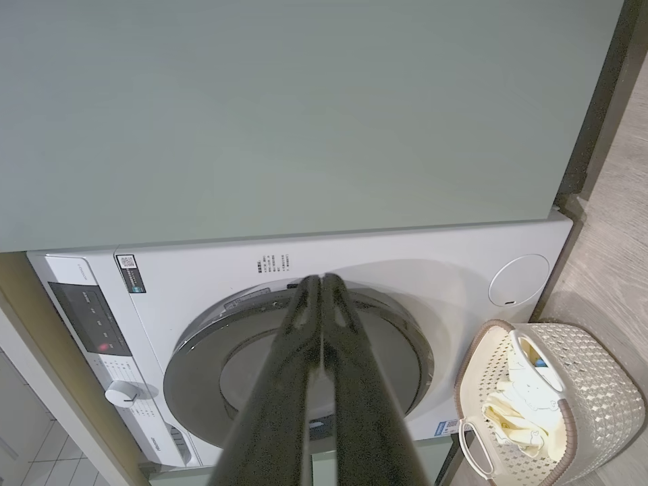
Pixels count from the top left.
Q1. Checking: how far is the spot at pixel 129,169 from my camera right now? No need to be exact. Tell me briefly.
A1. Somewhere near 38 centimetres.

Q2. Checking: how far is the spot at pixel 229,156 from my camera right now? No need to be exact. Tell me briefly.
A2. Somewhere near 39 centimetres.

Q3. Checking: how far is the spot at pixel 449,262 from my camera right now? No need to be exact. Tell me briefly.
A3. Somewhere near 52 centimetres.

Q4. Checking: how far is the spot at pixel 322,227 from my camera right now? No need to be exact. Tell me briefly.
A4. Somewhere near 46 centimetres.

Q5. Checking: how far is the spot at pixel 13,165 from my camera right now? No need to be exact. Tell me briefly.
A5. Somewhere near 36 centimetres.

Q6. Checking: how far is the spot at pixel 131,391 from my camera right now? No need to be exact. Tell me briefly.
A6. Somewhere near 58 centimetres.

